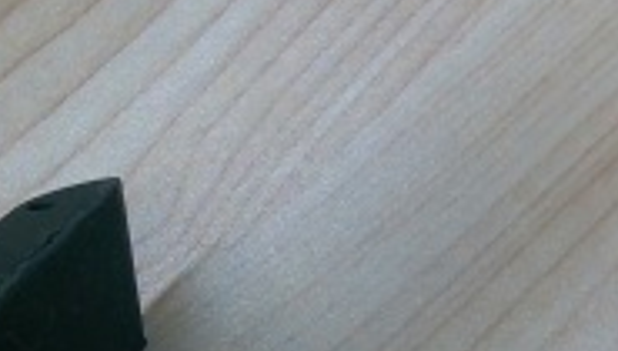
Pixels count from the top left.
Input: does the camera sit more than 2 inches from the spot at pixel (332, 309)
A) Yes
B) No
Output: A
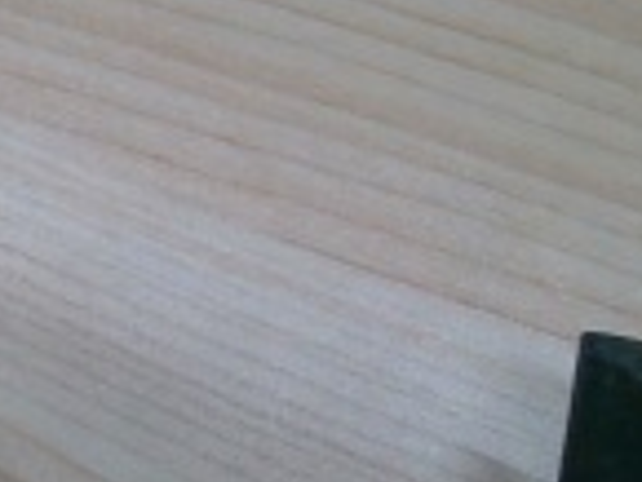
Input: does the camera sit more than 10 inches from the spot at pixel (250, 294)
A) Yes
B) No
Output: B
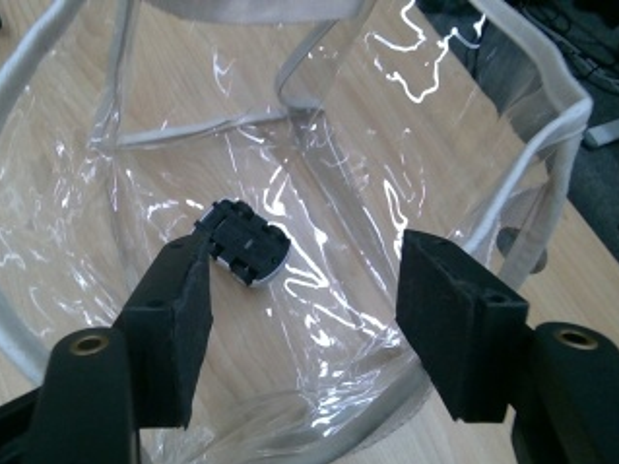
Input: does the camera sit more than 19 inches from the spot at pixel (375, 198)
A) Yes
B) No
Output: B
